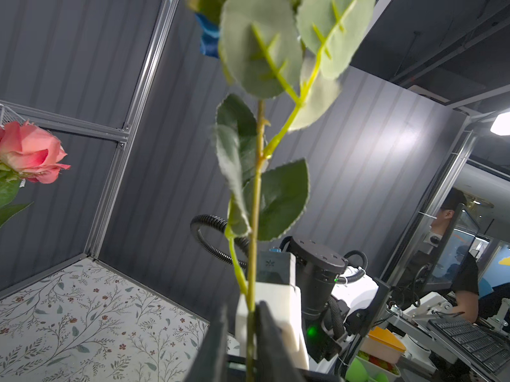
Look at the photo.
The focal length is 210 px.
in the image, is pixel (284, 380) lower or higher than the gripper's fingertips lower
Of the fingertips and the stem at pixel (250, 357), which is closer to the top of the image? the fingertips
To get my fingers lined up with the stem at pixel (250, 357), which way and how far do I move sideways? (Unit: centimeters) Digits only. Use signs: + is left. -0.3
